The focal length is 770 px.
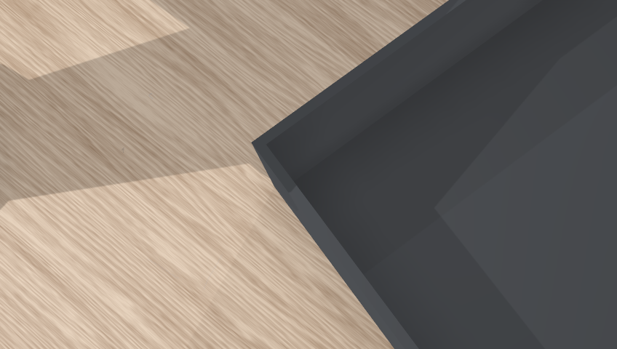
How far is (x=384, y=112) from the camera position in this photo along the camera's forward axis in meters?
0.499

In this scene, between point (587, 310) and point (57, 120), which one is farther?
point (57, 120)

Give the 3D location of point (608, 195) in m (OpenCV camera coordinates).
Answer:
(0.191, 0.014, 0.488)

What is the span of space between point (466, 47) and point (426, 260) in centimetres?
13.9

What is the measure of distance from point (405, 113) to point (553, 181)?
0.104 meters

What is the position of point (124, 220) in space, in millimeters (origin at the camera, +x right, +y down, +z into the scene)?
(-121, 30, 505)

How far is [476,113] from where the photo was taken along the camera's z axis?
1.652 ft

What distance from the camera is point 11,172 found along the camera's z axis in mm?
516

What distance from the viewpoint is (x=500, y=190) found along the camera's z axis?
492 millimetres

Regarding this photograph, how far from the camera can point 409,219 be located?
1.614 ft

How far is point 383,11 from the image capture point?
525mm

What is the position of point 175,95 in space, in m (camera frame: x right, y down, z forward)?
(-0.090, -0.054, 0.521)

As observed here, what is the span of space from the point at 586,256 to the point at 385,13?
207 mm

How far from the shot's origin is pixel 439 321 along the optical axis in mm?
478

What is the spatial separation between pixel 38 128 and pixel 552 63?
0.347m

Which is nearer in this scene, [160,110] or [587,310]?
[587,310]

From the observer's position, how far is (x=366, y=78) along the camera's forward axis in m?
0.402

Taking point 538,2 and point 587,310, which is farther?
point 538,2

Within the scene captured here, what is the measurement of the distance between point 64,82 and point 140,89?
54 millimetres

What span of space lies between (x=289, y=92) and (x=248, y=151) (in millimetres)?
49

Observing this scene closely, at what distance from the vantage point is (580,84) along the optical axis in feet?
1.653
